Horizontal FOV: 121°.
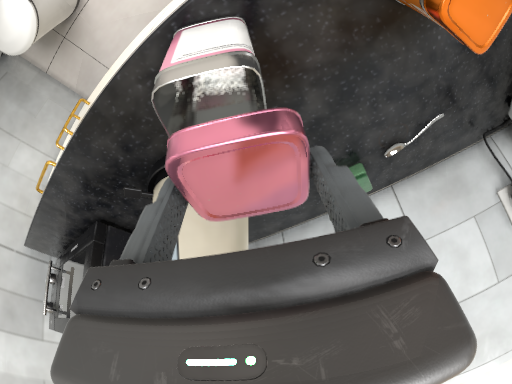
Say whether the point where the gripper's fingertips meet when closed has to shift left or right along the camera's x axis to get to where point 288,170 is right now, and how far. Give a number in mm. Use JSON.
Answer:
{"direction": "right", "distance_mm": 25}

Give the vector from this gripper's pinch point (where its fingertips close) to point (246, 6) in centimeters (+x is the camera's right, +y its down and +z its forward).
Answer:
(-0.2, -16.5, 3.1)

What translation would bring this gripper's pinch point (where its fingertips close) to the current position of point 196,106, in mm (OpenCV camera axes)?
(-53, -75, 77)

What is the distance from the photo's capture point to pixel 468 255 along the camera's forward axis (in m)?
0.34

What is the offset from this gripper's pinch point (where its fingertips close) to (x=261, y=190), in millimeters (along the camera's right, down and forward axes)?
(10, 10, -5)

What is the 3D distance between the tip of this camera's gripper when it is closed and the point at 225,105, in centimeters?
10.5

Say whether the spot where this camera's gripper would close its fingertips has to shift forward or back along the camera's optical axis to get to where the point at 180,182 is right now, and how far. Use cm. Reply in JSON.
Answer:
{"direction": "back", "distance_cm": 2.3}

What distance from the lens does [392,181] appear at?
0.49 m

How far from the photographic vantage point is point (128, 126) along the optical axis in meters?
0.28

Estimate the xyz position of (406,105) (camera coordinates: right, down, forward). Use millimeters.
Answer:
(229, -132, 305)

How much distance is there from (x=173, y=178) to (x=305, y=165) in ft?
0.24

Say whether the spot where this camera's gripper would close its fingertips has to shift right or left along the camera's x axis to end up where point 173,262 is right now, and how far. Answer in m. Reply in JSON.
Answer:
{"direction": "left", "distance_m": 0.018}

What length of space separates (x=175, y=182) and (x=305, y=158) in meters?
0.07

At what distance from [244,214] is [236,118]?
0.07 meters

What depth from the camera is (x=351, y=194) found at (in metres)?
0.10

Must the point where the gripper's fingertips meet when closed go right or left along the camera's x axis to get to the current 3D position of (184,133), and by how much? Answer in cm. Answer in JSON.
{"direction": "left", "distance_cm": 3.0}

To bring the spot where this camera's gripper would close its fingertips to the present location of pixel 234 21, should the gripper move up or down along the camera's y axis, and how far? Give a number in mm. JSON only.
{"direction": "up", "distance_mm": 143}

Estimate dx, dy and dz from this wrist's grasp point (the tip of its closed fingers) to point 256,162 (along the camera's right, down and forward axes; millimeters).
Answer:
(7, -4, -28)

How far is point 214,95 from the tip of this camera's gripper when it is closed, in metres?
0.13

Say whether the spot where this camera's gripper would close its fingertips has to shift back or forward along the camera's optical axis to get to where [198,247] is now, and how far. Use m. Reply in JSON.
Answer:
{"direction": "forward", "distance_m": 0.127}
